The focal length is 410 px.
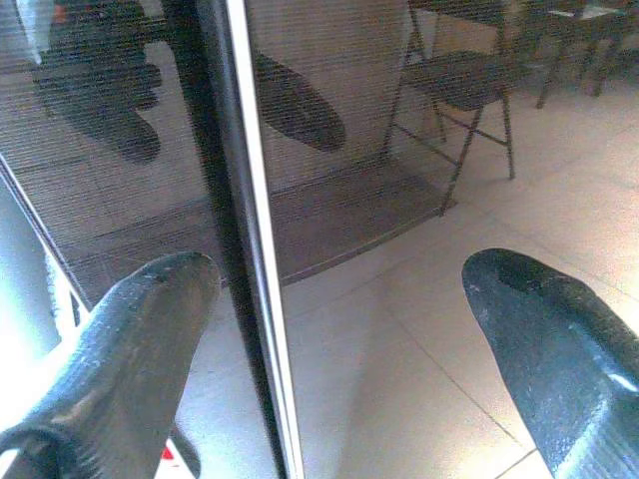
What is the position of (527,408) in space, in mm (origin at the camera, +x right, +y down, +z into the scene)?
(39, 33, 75)

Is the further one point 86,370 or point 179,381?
point 179,381

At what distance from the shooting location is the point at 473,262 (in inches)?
3.70

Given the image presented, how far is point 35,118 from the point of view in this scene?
0.379 ft

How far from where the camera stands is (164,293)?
72mm

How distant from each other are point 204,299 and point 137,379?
32 mm

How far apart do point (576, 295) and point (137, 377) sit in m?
0.073

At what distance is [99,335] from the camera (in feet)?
0.198

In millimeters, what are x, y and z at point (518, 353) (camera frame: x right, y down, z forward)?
(39, 23, 79)

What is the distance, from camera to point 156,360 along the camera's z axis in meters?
0.066

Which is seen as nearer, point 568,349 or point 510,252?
point 568,349

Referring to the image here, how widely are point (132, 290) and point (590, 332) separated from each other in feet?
0.246

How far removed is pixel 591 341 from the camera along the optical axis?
6.1 centimetres

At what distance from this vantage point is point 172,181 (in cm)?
14.4

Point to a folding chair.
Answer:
[464, 90]

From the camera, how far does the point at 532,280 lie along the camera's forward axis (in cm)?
7.5
